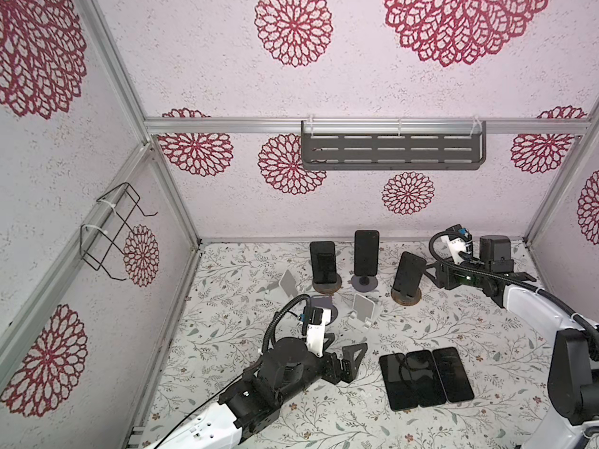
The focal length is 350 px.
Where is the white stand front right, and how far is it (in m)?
(361, 315), 0.991 m
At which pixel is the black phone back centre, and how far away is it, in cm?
(367, 246), 102.1 cm
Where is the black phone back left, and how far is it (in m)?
(324, 263), 1.155 m
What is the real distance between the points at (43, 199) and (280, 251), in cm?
65.3
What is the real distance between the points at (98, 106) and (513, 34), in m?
0.952
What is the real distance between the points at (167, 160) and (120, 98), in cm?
20.0
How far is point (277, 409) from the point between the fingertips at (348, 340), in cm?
22.9
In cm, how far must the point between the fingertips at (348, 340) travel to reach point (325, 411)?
23.1
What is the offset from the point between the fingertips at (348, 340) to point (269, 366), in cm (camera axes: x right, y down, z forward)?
-12.4, 0.2, -20.4
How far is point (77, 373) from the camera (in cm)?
74.2
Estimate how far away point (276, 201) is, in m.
1.163
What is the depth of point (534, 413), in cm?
86.5
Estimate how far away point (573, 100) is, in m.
0.921
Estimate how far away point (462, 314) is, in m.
1.048
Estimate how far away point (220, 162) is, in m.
1.046
